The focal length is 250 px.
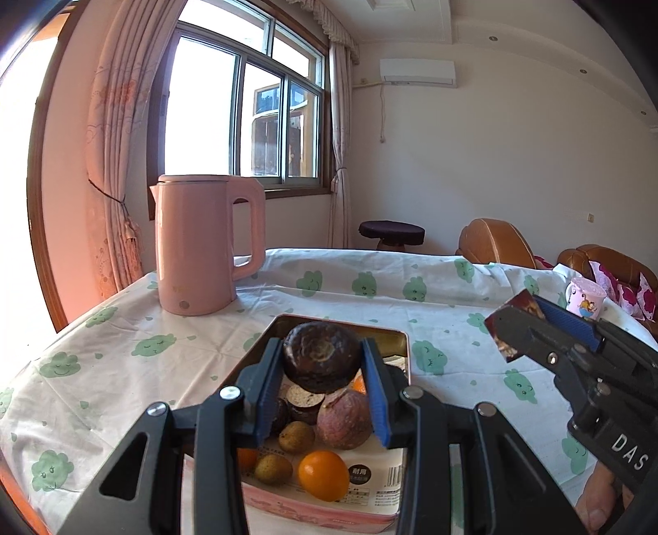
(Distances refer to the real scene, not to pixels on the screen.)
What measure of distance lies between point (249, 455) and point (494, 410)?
0.157 meters

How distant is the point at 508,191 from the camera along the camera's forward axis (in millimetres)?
1890

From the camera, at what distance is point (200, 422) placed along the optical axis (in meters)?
0.061

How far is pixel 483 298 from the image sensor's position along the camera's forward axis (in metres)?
0.410

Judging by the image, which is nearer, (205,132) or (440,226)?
(205,132)

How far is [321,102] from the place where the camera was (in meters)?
1.979

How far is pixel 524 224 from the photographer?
75.18 inches

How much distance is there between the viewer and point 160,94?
69.0cm

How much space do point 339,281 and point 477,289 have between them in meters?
0.269

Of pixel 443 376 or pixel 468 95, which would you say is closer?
pixel 443 376

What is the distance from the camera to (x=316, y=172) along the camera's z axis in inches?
87.83

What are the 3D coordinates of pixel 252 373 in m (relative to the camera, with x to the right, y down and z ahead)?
(-0.027, 0.036, 0.091)

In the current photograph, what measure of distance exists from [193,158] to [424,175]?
2.095 m

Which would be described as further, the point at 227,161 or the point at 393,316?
the point at 227,161

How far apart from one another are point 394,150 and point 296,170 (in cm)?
107.4

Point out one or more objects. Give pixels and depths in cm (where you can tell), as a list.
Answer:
- pink cartoon cup (585, 297)
- orange kumquat (323, 475): 12.7 cm
- wrinkled purple passion fruit (345, 417): 15.7 cm
- dark brown round fruit (321, 356): 10.4 cm
- pink kettle (201, 242): 33.9 cm
- pink tin box (405, 354)

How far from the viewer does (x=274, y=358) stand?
10.1cm

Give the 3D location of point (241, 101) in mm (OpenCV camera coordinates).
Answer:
(-496, -1103, 1197)
